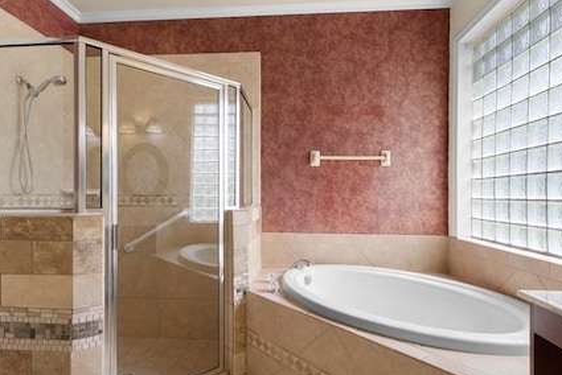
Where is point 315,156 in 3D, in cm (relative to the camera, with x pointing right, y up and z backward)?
(24, 21, -226)

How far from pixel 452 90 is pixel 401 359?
5.90ft

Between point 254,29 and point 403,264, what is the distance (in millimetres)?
1991

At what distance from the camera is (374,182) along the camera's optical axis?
7.45ft

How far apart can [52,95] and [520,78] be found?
2361mm

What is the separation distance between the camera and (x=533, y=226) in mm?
1613

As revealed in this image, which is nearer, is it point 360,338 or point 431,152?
point 360,338

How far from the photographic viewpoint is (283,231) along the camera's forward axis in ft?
7.61

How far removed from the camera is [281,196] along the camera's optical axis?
232cm

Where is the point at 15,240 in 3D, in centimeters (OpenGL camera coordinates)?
(-107, -22, -124)

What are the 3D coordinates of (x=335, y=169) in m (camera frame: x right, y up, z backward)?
(0.39, 0.12, -2.29)

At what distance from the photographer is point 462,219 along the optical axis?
83.4 inches

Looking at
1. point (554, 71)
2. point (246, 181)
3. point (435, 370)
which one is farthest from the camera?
point (246, 181)

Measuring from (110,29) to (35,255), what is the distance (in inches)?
74.2

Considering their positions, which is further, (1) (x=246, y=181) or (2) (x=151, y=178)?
(1) (x=246, y=181)

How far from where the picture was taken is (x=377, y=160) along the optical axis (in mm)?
2261

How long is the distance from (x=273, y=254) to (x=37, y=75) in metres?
1.69

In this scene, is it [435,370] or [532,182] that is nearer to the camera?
[435,370]

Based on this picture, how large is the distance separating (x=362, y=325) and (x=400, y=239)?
1.12m

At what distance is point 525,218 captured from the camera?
1.67 metres

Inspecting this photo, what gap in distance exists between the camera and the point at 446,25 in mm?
2237

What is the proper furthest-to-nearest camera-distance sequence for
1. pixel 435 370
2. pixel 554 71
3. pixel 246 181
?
1. pixel 246 181
2. pixel 554 71
3. pixel 435 370

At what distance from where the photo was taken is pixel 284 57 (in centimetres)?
232
